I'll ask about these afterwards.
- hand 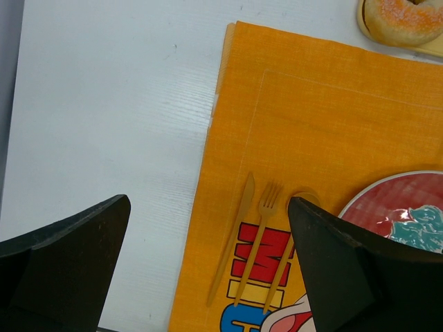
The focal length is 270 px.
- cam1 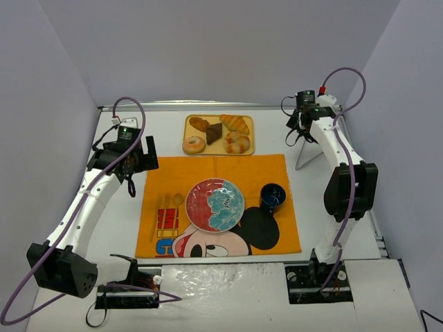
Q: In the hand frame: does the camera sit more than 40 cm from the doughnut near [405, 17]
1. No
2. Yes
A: 1
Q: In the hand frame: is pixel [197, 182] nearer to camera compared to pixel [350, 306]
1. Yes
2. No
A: 2
